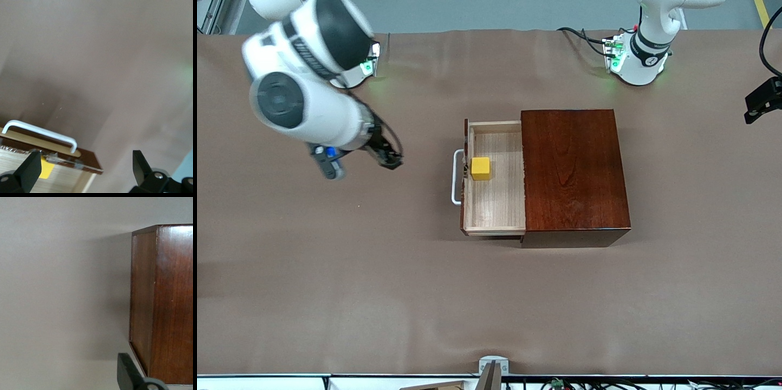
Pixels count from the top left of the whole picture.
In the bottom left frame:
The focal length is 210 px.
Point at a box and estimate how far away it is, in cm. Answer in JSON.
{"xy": [188, 305], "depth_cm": 42.2}
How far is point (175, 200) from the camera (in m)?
0.58
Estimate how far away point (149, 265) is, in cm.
44.9
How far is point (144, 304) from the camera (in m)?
0.49
